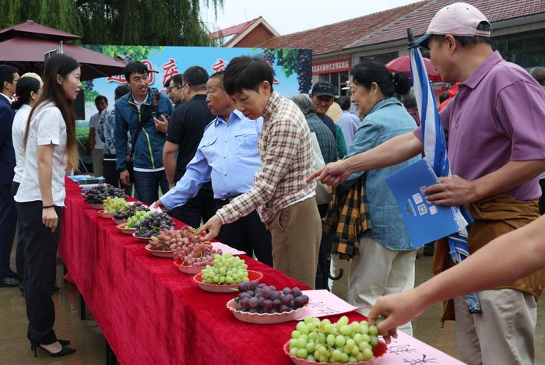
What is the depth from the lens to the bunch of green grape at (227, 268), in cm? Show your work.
Edges: (200, 272), (248, 272)
Physical span across the view ≈ 17.1 cm
Apparent span = 248 − 200 = 48 px
Focal length ≈ 580 px
Depth = focal length × physical span ÷ apparent span = 580 × 17.1 ÷ 48 = 206.6 cm
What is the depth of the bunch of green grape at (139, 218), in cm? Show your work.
Edges: (125, 228), (146, 210)
Physical span across the view ≈ 15.1 cm
Apparent span = √((146 − 125)² + (228 − 210)²) = 28 px
Depth = focal length × physical span ÷ apparent span = 580 × 15.1 ÷ 28 = 312.8 cm
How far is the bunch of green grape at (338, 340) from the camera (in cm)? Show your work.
Edges: (288, 341), (379, 341)
Physical span across the view ≈ 21.0 cm
Apparent span = 379 − 288 = 91 px
Depth = focal length × physical span ÷ apparent span = 580 × 21.0 ÷ 91 = 133.8 cm
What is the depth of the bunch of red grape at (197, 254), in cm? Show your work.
Edges: (175, 260), (221, 251)
Physical span across the view ≈ 19.6 cm
Apparent span = √((221 − 175)² + (260 − 251)²) = 47 px
Depth = focal length × physical span ÷ apparent span = 580 × 19.6 ÷ 47 = 241.9 cm
